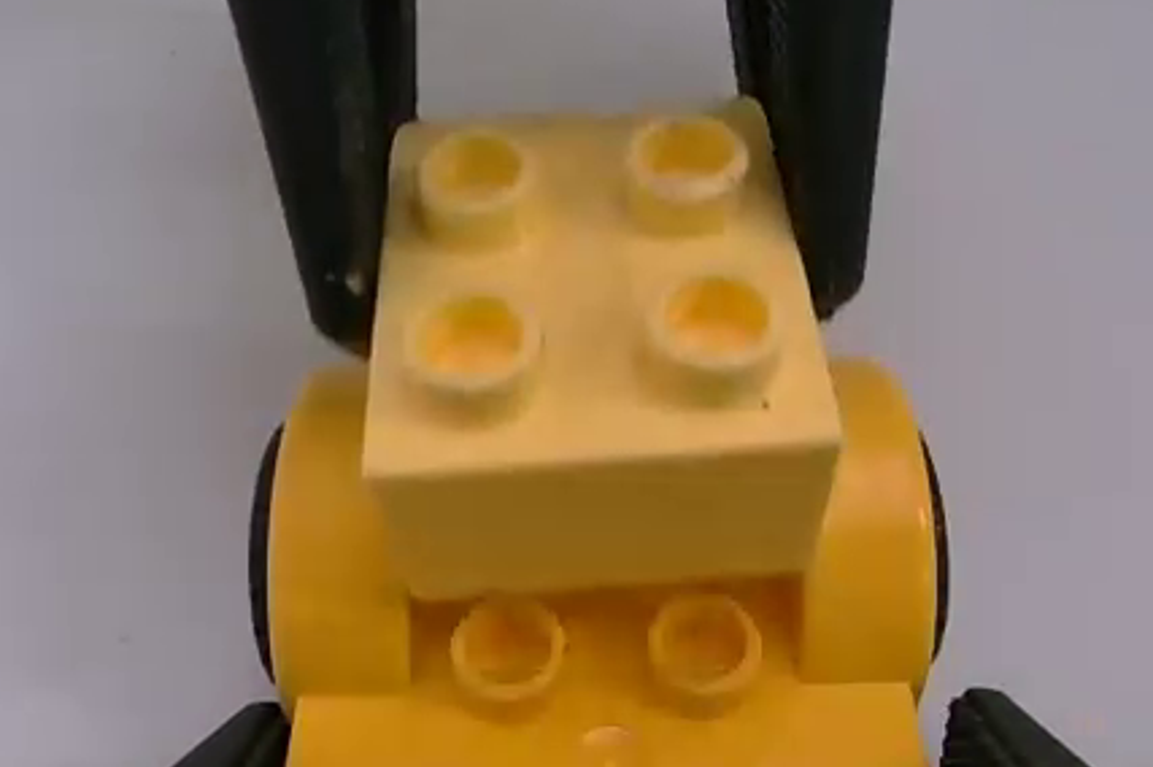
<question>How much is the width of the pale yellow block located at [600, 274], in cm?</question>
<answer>Around 3.2 cm across.</answer>
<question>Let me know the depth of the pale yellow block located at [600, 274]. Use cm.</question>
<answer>About 8.0 cm from the camera.</answer>
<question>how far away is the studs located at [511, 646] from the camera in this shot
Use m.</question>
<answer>It's 0.087 m away.</answer>
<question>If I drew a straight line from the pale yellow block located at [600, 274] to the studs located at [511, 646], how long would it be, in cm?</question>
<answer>Looks like 3.2 cm.</answer>
